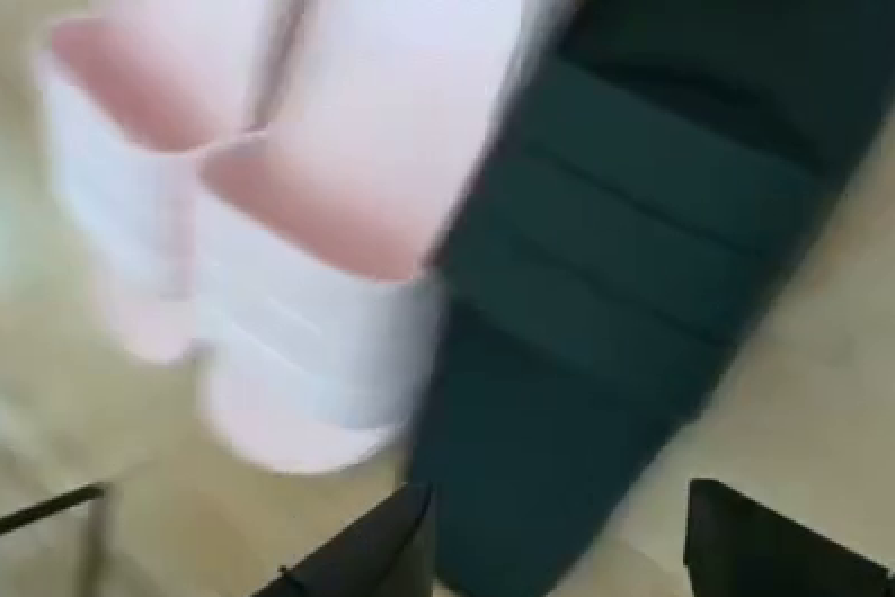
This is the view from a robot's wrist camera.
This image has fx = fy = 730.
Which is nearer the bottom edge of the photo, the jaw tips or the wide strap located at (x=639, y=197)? the jaw tips
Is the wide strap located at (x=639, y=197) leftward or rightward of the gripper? right
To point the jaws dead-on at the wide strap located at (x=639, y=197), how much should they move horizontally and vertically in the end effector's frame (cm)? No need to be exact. 3 centimetres to the right / 4 centimetres up
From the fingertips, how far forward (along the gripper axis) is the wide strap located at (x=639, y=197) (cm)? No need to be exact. about 9 centimetres
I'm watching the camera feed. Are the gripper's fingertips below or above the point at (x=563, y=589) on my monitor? above
